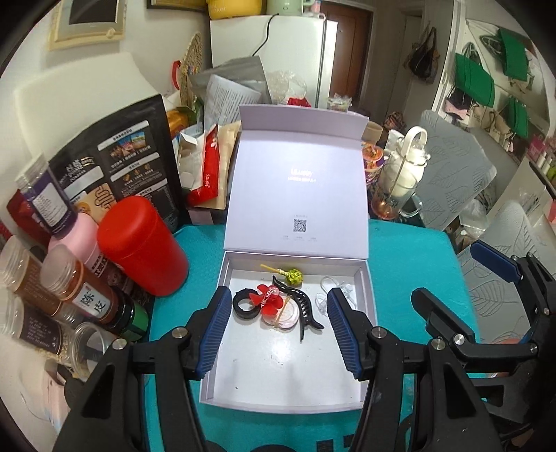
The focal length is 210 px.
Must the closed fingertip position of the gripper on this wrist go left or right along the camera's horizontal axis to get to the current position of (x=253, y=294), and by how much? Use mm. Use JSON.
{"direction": "left", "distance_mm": 33}

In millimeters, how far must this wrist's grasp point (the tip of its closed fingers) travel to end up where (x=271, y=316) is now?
184

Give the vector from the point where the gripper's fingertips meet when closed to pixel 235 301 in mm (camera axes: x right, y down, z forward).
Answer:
(-60, 61, 164)

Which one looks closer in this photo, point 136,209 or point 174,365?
point 174,365

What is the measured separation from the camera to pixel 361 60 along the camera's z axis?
2466 millimetres

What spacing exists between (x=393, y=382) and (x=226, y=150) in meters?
0.387

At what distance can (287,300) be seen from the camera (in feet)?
1.016

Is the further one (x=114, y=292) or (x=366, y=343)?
(x=114, y=292)

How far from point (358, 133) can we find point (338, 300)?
34.0cm

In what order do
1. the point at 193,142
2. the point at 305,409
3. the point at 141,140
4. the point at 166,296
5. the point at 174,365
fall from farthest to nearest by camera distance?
the point at 193,142 → the point at 166,296 → the point at 141,140 → the point at 305,409 → the point at 174,365

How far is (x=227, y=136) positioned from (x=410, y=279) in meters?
0.438

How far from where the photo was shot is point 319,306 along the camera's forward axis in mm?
315

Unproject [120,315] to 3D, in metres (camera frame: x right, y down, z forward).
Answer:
(-0.219, 0.113, 0.224)

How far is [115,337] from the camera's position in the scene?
204mm

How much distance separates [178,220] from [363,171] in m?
0.352

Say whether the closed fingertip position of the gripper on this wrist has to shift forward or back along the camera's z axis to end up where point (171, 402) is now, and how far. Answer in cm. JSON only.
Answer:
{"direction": "back", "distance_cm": 8.9}

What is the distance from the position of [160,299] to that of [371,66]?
3887 mm

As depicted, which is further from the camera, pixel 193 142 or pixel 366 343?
pixel 193 142

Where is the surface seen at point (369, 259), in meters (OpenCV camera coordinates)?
(0.173, 0.046, 0.368)

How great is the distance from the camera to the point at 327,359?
26.7 centimetres

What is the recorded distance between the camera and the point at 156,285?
290mm

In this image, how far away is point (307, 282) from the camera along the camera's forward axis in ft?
1.129

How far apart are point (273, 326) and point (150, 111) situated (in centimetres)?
36.8

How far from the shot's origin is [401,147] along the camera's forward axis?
405 mm

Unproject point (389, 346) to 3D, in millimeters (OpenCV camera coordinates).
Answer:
(43, 42, 65)

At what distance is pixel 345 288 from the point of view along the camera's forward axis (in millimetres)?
335

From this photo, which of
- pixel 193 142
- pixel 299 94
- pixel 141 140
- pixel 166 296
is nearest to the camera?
pixel 141 140
